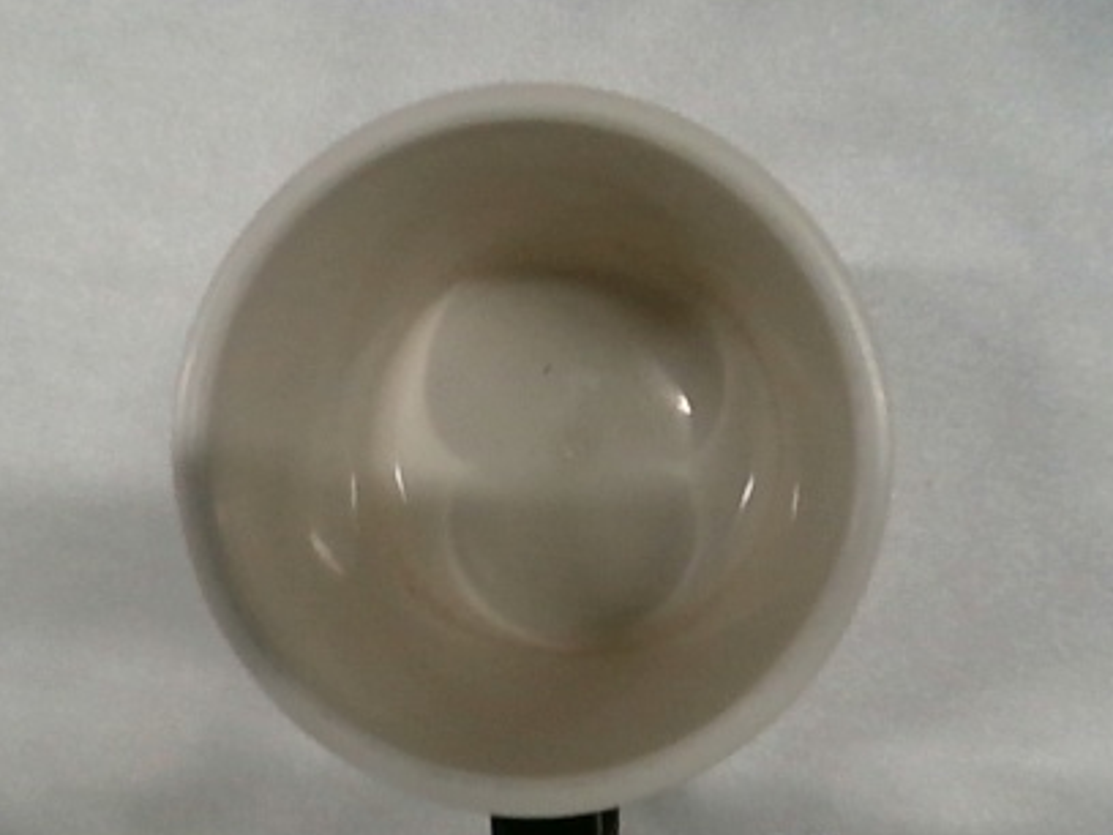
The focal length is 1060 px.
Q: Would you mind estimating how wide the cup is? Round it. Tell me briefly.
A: Just about 10 cm.
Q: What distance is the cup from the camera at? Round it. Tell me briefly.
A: Approximately 22 cm.
